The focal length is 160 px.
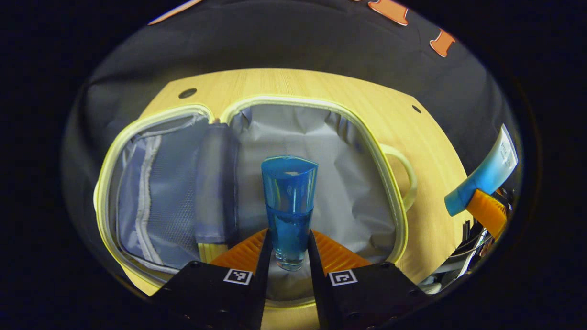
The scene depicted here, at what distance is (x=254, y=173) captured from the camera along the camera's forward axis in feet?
0.747

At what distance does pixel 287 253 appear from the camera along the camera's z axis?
128 millimetres

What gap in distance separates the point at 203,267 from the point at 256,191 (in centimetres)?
15.5

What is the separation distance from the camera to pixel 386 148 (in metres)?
0.239

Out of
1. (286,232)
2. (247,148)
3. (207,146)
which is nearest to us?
(286,232)

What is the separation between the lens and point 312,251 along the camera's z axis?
103 millimetres

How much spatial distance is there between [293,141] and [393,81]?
2.102ft

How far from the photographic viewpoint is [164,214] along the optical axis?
14.2 centimetres

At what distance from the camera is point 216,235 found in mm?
118

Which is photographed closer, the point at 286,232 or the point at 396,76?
the point at 286,232

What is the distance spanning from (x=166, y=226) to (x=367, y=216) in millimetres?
286

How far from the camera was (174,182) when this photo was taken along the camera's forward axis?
169 millimetres

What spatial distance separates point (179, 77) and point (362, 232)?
2.425ft

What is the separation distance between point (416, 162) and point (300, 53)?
0.523 meters

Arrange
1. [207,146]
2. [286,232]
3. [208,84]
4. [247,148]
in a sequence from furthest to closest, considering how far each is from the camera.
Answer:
1. [208,84]
2. [247,148]
3. [207,146]
4. [286,232]

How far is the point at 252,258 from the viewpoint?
87 mm

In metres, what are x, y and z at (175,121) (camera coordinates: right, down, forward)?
(-0.215, -0.091, 0.209)

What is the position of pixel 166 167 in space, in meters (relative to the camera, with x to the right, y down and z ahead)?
(-0.199, 0.004, 0.179)

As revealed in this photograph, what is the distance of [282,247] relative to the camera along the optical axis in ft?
0.413

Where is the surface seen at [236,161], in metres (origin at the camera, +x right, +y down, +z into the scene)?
(-0.085, -0.006, 0.216)

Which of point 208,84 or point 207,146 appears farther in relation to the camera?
point 208,84

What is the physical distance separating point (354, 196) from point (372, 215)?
4.6 cm
